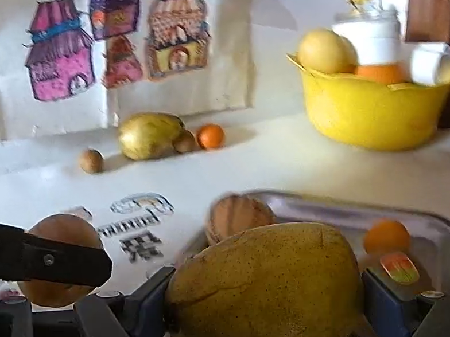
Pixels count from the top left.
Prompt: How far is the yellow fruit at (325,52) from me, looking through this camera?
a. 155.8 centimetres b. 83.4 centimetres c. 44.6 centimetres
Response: c

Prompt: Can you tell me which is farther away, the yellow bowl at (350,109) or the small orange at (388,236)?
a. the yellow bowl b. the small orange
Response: a

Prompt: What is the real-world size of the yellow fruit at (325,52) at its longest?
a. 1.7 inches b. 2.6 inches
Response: b

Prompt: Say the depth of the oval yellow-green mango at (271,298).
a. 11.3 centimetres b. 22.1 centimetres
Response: a

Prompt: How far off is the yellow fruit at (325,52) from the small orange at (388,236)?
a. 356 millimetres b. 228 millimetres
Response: b

